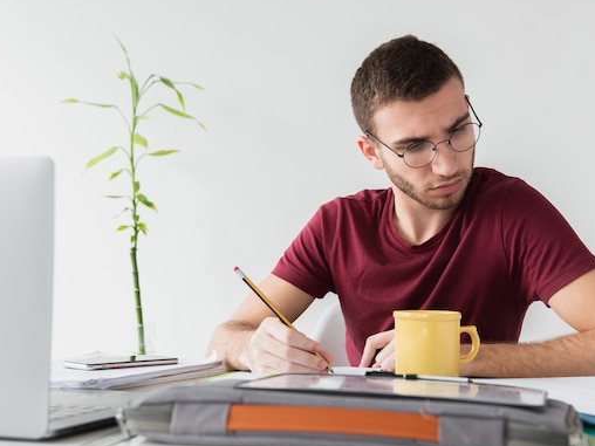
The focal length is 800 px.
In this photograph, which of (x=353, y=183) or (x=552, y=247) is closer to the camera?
(x=552, y=247)

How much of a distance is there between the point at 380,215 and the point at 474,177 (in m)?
0.25

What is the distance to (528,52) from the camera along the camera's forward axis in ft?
9.35

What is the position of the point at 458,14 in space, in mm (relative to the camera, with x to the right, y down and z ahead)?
(588, -761, 2916)

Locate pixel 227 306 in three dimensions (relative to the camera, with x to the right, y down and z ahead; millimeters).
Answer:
(-278, 332, 3203)

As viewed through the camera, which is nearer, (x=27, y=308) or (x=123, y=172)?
(x=27, y=308)

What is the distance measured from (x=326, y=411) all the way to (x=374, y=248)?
1237 mm

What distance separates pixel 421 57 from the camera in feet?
5.94

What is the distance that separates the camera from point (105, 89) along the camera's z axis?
338cm

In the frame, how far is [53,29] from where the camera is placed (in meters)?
3.43

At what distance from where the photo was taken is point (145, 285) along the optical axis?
3.29 meters

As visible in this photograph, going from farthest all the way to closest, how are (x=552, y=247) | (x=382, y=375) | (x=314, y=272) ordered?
(x=314, y=272) → (x=552, y=247) → (x=382, y=375)

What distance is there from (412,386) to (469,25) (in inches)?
91.8

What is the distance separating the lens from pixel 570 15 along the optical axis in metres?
2.81

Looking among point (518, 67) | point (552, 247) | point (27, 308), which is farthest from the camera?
point (518, 67)

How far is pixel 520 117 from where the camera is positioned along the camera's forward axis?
285 cm

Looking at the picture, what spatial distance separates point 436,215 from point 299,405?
1.23m

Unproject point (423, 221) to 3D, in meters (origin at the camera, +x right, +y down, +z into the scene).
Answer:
(0.30, 0.00, 1.92)

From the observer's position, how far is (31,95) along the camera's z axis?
11.4ft

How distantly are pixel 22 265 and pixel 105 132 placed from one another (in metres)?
2.69

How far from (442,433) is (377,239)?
4.21 feet

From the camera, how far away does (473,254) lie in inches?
71.7

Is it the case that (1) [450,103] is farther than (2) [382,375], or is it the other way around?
(1) [450,103]
